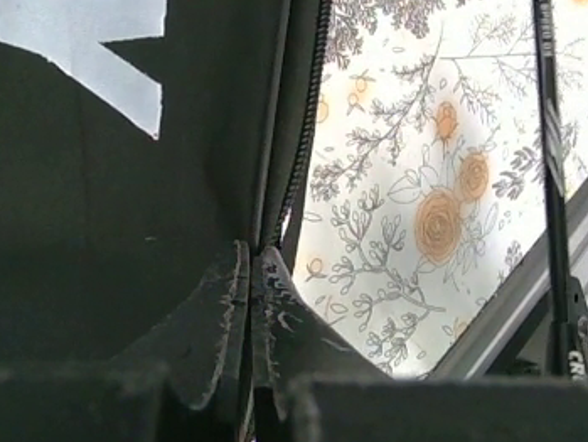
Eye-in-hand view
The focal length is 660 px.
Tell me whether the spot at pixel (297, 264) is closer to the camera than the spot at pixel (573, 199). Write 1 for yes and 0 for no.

1

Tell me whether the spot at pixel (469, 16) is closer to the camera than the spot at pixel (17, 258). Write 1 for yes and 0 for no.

0

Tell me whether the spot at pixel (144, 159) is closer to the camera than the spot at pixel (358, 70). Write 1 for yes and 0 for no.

1

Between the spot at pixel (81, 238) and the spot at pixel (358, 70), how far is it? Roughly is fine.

~173 millimeters.

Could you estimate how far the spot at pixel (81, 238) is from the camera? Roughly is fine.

~186 millimeters.

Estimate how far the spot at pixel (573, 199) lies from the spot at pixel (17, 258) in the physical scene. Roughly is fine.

~380 millimeters.

